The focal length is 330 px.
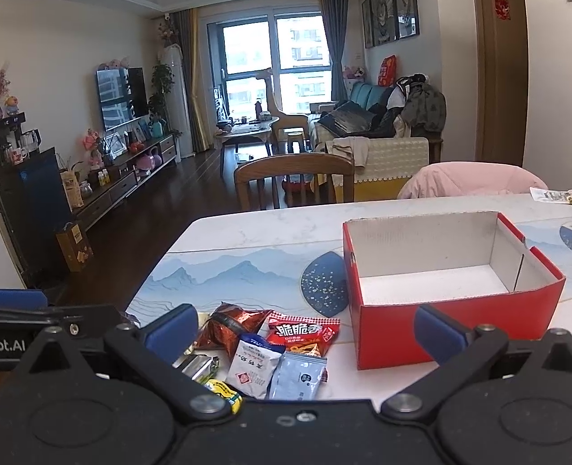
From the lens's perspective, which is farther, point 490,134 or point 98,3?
point 98,3

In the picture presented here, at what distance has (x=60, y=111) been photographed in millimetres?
2435

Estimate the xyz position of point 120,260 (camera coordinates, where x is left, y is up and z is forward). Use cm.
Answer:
(122.5, -20.6, 224.6)

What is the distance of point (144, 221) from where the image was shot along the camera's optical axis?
2853 millimetres

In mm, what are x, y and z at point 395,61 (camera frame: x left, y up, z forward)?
(-1056, 1693, 2866)

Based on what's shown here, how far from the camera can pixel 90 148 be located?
9.464 feet

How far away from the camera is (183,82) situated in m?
4.372

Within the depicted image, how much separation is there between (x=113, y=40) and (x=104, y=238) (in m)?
2.426

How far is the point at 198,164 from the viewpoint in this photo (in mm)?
4423

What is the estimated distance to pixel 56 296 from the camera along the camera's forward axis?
1.840 metres

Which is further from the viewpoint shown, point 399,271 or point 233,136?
point 233,136

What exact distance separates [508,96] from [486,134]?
1.203 ft

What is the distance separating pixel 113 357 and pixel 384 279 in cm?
49.7

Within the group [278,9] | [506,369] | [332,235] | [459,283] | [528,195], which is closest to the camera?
[506,369]

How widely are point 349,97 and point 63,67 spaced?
3691mm

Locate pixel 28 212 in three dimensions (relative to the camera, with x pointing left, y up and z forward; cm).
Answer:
(175.6, 12.6, 177.6)

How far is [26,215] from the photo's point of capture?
177.3 centimetres

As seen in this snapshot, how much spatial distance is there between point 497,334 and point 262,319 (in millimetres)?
376

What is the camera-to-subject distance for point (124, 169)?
10.810 ft

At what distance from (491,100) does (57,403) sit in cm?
265.0

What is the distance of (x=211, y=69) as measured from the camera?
459.5 centimetres

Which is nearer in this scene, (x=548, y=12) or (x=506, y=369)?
(x=506, y=369)

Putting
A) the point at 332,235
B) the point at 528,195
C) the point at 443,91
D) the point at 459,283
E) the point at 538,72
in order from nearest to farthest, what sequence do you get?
the point at 459,283
the point at 332,235
the point at 528,195
the point at 538,72
the point at 443,91
